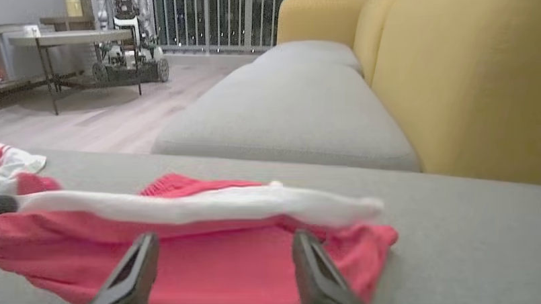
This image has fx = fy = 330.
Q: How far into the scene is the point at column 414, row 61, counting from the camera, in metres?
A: 0.948m from the camera.
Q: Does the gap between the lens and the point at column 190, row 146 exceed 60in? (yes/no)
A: no
